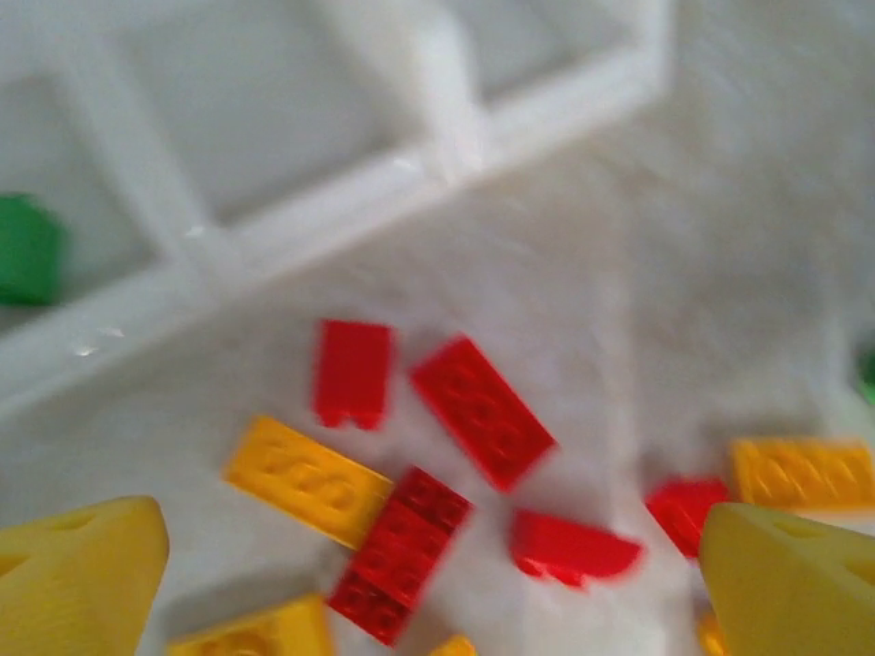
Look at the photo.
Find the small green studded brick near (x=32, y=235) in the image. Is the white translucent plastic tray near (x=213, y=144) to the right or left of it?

right

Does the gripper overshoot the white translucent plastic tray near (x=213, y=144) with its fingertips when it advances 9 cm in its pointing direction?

no

